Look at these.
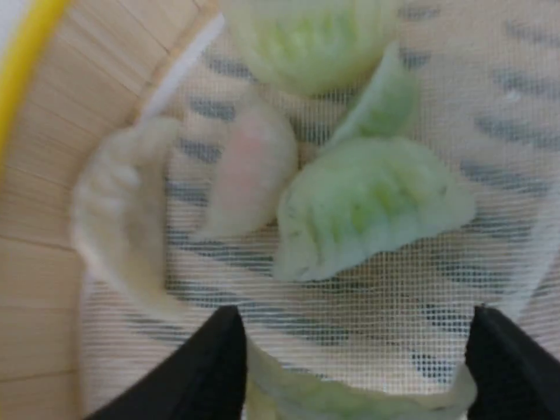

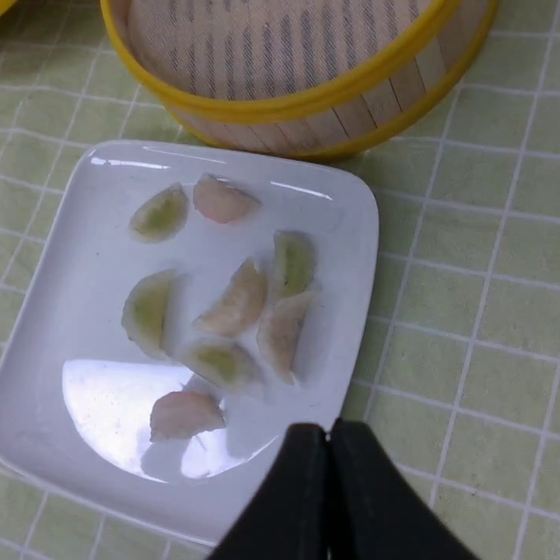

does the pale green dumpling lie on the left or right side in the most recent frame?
left
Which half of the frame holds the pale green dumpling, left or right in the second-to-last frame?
right
